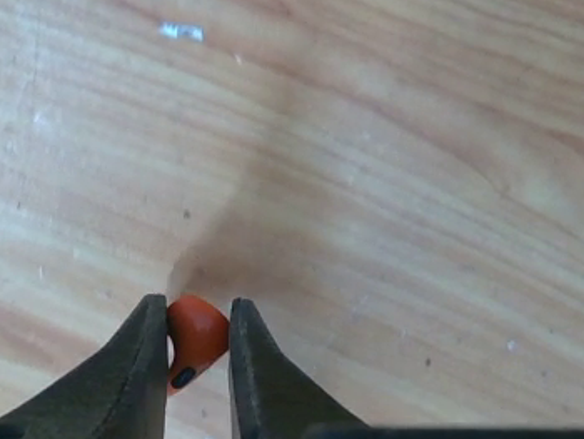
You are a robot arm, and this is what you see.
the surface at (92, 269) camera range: 15.4 cm.
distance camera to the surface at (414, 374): 16.8 cm.
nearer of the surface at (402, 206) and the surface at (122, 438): The surface at (122, 438).
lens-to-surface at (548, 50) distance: 14.3 cm.
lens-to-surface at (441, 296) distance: 16.1 cm.
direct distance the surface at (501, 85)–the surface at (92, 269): 10.2 cm.
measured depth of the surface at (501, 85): 14.5 cm.
